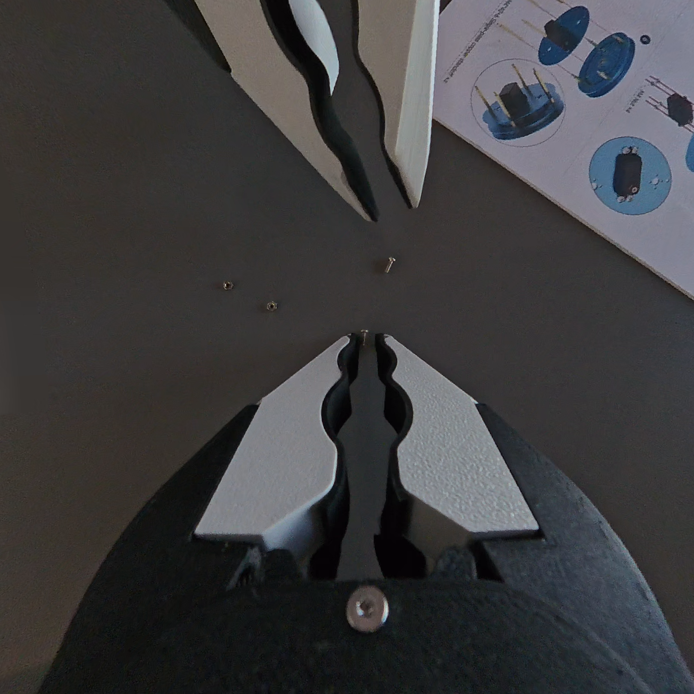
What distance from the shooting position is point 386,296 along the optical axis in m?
0.160

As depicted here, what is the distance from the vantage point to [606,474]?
14.1cm

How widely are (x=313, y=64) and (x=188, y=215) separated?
87 mm

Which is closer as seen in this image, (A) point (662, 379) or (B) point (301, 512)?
(B) point (301, 512)

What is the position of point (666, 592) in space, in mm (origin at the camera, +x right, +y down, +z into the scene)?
(137, 106, 131)

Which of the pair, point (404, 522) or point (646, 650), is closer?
point (646, 650)

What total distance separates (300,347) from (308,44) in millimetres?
108

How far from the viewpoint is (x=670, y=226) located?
0.158m

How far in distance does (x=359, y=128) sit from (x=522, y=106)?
81mm

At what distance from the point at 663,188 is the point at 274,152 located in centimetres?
18.8

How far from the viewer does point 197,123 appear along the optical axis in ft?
0.583

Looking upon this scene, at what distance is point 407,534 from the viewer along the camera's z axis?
0.231ft

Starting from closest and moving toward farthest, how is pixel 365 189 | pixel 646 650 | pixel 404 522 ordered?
1. pixel 646 650
2. pixel 404 522
3. pixel 365 189

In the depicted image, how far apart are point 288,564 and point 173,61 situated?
0.226 meters

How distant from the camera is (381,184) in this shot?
16.9 centimetres

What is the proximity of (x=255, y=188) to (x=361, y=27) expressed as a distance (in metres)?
0.086

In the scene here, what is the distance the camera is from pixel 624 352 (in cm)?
15.0

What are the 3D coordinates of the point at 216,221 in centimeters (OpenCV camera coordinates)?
(-5.9, -5.6, 16.9)

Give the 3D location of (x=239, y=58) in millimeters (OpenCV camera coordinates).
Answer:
(-32, -87, 114)

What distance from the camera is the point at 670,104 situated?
168 millimetres

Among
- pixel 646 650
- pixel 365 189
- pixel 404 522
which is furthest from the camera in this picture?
pixel 365 189

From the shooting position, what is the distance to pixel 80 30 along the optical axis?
18.8cm

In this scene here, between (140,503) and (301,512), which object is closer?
(301,512)
